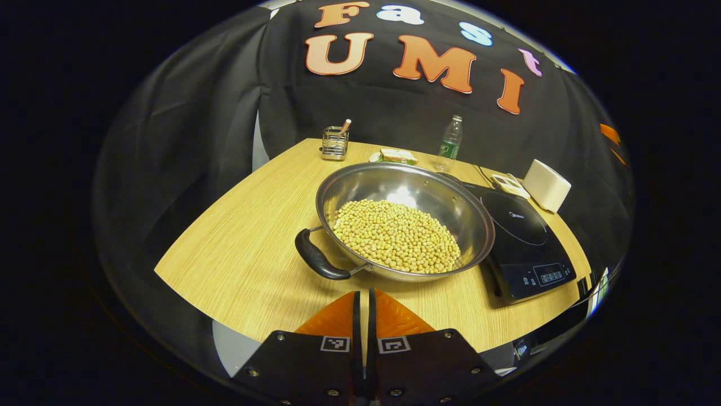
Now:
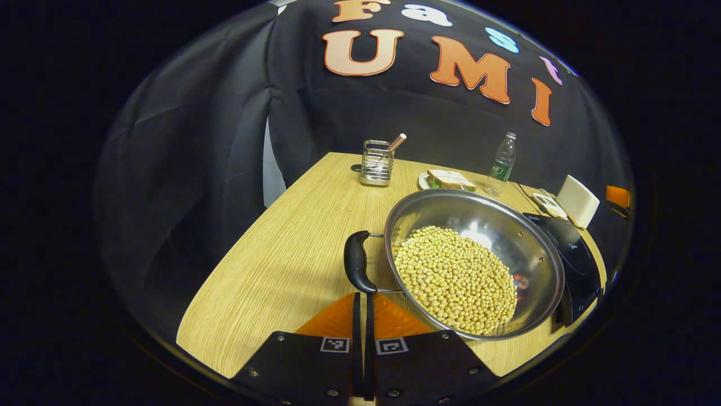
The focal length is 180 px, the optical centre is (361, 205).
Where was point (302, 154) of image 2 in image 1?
[287, 141]
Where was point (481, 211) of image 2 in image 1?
[407, 175]
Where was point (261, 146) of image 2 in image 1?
[251, 135]
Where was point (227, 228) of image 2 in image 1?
hidden
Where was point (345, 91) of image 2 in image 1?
[322, 87]
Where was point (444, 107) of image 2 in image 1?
[407, 98]
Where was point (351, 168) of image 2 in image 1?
[319, 149]
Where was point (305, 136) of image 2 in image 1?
[290, 126]
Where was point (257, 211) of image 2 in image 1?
hidden
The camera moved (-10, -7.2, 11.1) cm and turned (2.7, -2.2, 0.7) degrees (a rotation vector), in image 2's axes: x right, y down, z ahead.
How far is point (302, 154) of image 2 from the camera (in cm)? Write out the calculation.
Match in image 1: (287, 141)
Lens distortion: too large to triangulate
Depth by eye ≈ 74.5 cm
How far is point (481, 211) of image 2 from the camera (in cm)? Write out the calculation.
Match in image 1: (407, 175)
Lens distortion: too large to triangulate
Depth by eye ≈ 27.5 cm
